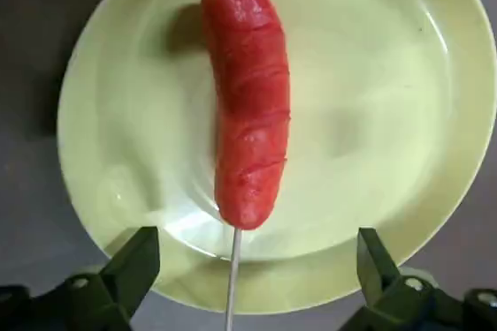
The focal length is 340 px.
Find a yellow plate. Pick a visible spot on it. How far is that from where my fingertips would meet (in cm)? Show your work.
Where the fingertips would meet: at (260, 235), depth: about 15.6 cm
Yellow plate: at (365, 101), depth: about 16.1 cm
Forward = object depth - fingertip depth = 16.1 - 15.6 = 0.5 cm
Right of the fingertips: about 4.9 cm
Down from the fingertips: about -6.1 cm
Total distance = sqrt(forward^2 + right^2 + down^2) = sqrt(0.5^2 + 4.9^2 + (-6.1)^2) = 7.8 cm
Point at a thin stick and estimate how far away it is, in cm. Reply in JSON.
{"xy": [234, 278], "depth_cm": 15.7}
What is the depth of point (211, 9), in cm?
10.9
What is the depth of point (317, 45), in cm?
14.5
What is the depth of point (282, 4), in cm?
13.5
